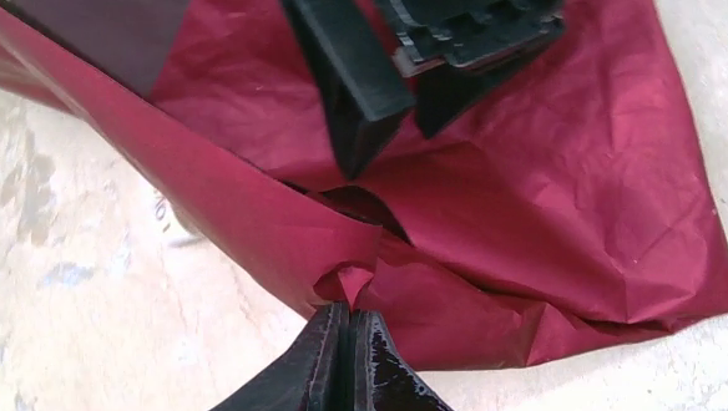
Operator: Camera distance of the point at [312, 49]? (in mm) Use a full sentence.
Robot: The camera is separated from the point at [312, 49] by 204 mm.
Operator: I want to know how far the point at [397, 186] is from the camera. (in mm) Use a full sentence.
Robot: The point at [397, 186] is at a depth of 276 mm.
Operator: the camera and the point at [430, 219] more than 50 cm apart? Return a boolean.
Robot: False
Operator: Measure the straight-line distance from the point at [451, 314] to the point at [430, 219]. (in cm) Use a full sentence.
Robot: Taking depth into account, the point at [451, 314] and the point at [430, 219] are 4.8 cm apart.
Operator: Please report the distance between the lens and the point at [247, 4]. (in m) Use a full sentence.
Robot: The range from the camera to the point at [247, 4] is 0.287 m.
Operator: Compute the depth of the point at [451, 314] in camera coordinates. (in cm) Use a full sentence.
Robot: The point at [451, 314] is at a depth of 24.8 cm.
